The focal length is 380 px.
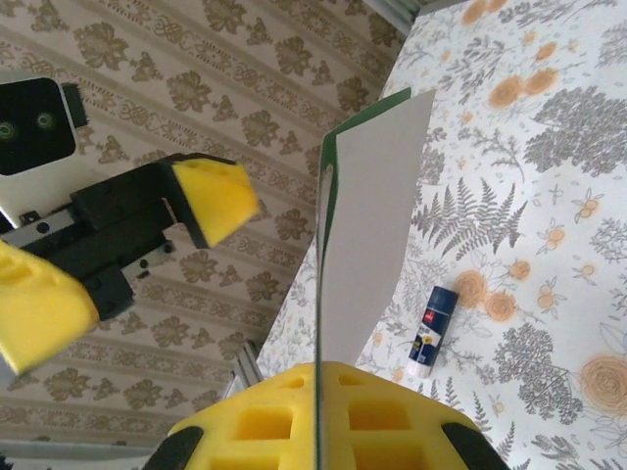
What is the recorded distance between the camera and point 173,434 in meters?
0.06

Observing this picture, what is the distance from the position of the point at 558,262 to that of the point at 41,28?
707 millimetres

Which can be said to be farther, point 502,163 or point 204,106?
point 204,106

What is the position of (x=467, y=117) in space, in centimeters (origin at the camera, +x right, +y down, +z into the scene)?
(19.4, -15.0, 48.7)

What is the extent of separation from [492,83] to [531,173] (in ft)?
0.50

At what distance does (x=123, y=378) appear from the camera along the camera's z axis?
0.72 metres

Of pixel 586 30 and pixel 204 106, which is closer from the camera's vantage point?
pixel 586 30

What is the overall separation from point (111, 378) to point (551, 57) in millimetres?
848

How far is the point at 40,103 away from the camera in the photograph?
0.616 feet

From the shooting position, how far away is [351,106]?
2.480ft

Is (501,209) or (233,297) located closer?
(501,209)

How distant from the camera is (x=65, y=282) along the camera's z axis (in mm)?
138

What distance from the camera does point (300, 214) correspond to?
0.78 m

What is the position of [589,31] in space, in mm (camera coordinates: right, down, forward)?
(278, -207, 386)

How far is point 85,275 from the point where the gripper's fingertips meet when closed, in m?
0.17

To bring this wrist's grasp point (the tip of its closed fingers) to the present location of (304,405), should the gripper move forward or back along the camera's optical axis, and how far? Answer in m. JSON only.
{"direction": "back", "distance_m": 0.024}

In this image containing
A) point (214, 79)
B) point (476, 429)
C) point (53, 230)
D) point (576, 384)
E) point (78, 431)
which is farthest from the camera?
point (78, 431)

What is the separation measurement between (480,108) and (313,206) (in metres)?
0.39

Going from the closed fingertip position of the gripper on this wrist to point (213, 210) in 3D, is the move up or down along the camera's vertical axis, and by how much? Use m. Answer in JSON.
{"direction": "up", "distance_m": 0.051}

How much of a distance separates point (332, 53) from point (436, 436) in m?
0.75

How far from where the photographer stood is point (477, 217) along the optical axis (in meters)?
0.42

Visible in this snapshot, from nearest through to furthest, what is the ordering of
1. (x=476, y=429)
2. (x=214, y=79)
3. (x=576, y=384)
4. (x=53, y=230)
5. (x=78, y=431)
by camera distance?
(x=476, y=429)
(x=53, y=230)
(x=576, y=384)
(x=214, y=79)
(x=78, y=431)

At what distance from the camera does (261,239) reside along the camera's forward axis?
2.485 ft

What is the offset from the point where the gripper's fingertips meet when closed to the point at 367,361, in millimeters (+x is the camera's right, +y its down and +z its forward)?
(65, 128, 397)

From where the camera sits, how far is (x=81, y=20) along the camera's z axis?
549mm

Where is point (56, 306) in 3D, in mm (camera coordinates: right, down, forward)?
(-93, 26, 136)

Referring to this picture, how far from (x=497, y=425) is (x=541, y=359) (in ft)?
0.23
